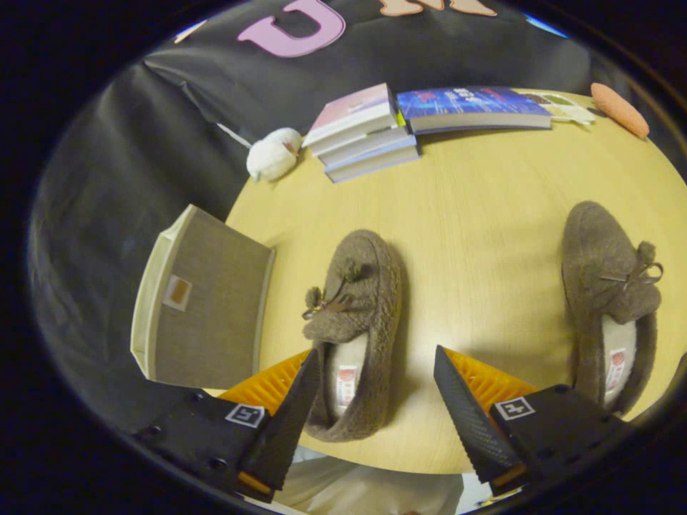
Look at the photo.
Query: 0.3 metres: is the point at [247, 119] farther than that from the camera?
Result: yes
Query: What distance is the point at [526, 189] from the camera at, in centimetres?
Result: Maybe 21.9 centimetres.
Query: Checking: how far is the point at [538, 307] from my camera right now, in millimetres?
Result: The camera is 162 millimetres from the point at [538, 307].
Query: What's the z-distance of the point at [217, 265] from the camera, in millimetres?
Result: Estimated at 305 millimetres.
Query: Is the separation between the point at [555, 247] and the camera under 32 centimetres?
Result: yes
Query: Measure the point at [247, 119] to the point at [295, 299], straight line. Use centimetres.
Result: About 82.0 centimetres, straight-line.
